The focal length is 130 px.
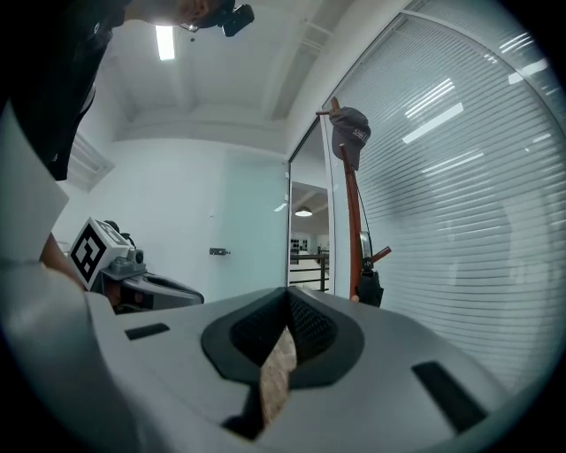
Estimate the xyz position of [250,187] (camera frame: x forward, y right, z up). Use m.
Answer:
(1.614, -0.424, 0.454)

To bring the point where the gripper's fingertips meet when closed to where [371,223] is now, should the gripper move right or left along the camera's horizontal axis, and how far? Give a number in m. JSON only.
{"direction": "right", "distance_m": 0.404}

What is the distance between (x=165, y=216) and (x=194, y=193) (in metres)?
0.423

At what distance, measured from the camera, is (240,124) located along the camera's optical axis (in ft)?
5.905

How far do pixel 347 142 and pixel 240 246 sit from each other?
137.3 cm

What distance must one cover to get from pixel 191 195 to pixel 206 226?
0.430 meters

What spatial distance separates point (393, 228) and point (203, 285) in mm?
1638

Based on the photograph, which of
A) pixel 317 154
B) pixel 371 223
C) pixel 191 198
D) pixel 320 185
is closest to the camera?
pixel 371 223

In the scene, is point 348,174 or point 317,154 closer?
point 348,174

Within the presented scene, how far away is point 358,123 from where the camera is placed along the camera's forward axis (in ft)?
1.065

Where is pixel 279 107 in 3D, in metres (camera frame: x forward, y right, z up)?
(1.931, -0.083, 2.055)

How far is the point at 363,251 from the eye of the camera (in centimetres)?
29.5

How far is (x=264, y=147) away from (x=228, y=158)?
58.4 centimetres

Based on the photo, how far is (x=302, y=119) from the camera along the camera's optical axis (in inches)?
55.76

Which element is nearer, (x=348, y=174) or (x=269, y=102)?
(x=348, y=174)

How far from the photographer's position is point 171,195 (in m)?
1.273

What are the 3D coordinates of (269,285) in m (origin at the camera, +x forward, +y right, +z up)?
(1.447, -0.175, -0.713)

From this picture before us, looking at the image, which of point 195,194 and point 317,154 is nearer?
point 195,194

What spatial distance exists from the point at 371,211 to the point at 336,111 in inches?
17.28

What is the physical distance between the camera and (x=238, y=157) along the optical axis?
64.96 inches

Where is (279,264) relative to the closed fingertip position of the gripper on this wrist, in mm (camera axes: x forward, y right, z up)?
(1427, -58, -439)

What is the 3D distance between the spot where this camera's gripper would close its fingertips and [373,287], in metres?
0.271

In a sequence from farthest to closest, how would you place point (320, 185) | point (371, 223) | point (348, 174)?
point (320, 185), point (371, 223), point (348, 174)

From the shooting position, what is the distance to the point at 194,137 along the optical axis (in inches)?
58.68

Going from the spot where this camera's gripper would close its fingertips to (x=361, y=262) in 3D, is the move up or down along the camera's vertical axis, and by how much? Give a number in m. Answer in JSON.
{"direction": "down", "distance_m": 0.044}

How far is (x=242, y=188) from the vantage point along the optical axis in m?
1.574

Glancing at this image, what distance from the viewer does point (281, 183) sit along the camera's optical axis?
5.835 ft
